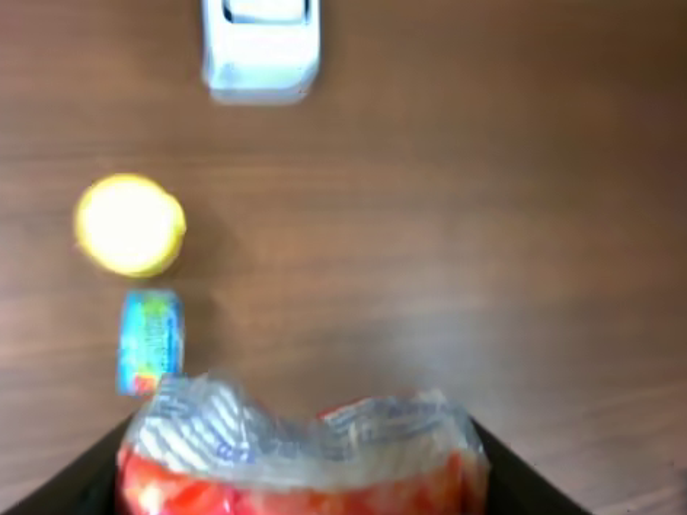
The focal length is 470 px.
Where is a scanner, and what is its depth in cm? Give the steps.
Position in the image: (259, 42)
Edge pixels: (203, 52), (320, 52)
Apparent size = 320 - 203 = 117 px
True size ≈ 9.4 cm
Depth = focal length × true size / apparent size = 470 × 9.4 / 117 = 37.8 cm
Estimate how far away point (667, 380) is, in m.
0.55
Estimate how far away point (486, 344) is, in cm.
47.0
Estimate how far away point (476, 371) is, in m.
0.46
